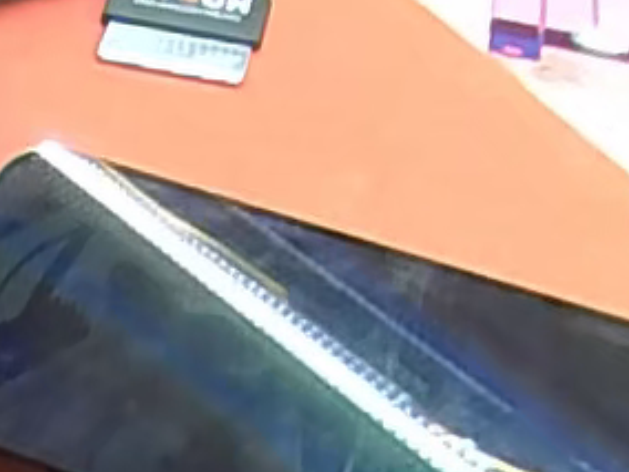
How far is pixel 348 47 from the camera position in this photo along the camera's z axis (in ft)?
1.10

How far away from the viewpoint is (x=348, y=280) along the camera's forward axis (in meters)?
0.26

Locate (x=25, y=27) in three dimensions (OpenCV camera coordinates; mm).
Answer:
(-71, -51, 325)

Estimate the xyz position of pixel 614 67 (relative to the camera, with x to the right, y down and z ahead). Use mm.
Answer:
(76, -43, 360)

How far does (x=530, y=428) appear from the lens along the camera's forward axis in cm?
23.7

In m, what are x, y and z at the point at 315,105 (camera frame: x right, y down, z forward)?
(0.000, -0.031, 0.319)

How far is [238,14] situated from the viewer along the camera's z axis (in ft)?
1.10

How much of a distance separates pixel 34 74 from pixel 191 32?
1.76 inches

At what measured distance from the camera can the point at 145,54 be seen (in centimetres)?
32.4

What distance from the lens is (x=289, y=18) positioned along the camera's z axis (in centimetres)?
34.2

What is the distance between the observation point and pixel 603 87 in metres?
0.36

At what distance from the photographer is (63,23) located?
1.083 ft

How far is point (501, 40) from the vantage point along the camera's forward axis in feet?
1.19
